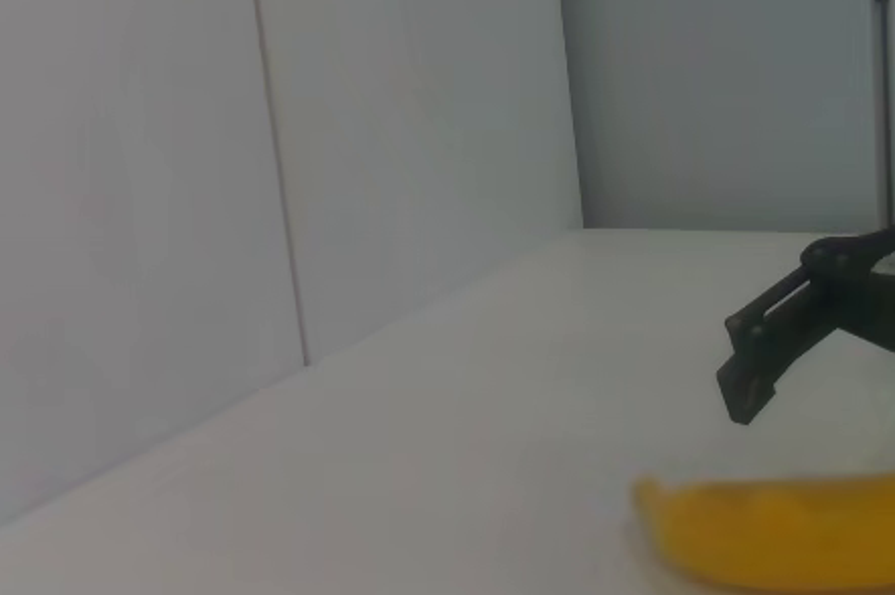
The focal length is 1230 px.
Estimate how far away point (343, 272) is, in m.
0.770
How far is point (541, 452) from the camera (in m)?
0.578
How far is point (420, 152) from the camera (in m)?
0.836
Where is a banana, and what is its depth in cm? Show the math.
Position in the image: (819, 537)
Edges: (868, 476), (880, 592)
Size in the image = √((880 - 868)² + (592 - 476)²) = 117 px
Physical size ≈ 3.9 cm
Distance = focal length · physical size / size in the image = 1230 · 3.9 / 117 = 41.0 cm
